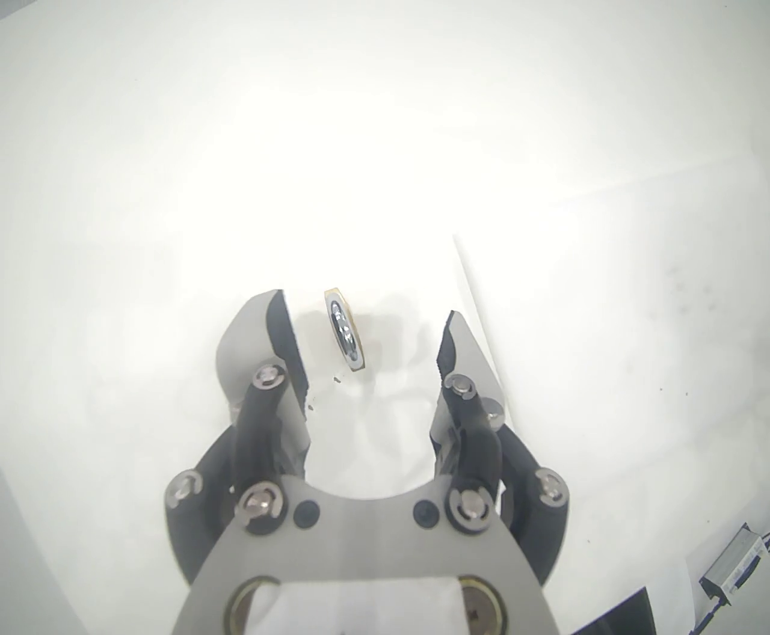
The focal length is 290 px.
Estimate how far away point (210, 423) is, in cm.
17.4
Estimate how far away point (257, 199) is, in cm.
18.0
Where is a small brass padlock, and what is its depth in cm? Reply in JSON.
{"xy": [344, 328], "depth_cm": 12.2}
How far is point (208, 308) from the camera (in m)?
0.176
